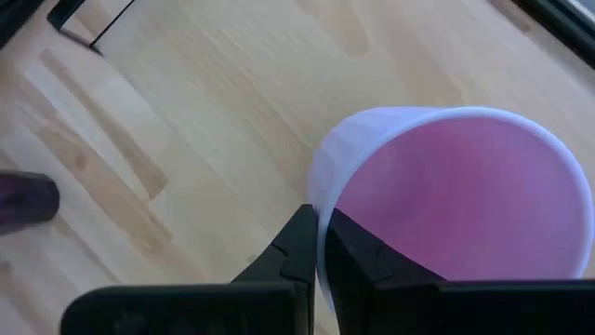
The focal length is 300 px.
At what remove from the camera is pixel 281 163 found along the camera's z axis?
0.195 m

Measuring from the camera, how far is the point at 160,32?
0.205 m

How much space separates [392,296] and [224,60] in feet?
0.609

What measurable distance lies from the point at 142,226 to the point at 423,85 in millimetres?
336

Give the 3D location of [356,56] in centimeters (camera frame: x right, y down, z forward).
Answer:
(3.8, -7.0, 19.1)

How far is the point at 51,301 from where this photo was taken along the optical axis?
1.209 feet

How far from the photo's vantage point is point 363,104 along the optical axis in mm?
190

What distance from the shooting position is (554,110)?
0.176m

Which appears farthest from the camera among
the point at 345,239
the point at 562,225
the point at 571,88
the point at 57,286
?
the point at 57,286

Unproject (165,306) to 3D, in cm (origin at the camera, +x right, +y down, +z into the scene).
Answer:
(-1.5, 1.6, 3.4)

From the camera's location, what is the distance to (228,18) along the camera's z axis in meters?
0.201

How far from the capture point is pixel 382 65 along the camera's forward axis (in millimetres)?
189

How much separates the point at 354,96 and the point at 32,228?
427 mm

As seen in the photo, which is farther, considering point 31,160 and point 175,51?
point 31,160

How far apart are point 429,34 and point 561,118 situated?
0.091 m

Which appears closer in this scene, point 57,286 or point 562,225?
point 562,225

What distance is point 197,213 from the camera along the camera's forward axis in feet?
1.156

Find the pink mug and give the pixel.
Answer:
(456,196)
